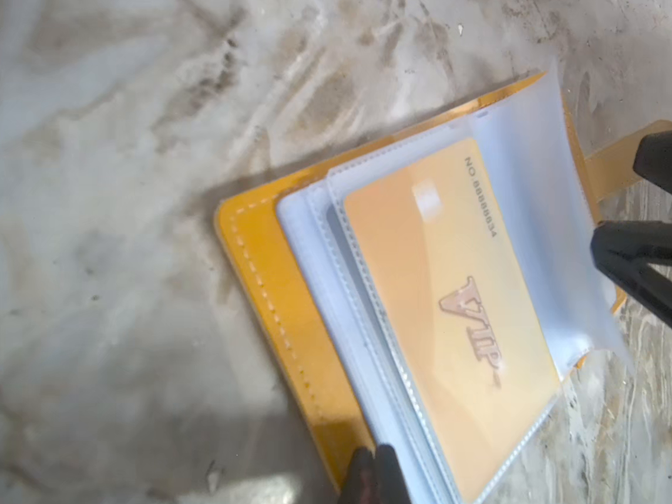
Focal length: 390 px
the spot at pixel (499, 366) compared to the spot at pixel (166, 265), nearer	The spot at pixel (166, 265)
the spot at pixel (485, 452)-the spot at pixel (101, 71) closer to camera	The spot at pixel (101, 71)
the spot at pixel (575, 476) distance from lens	14.7 cm
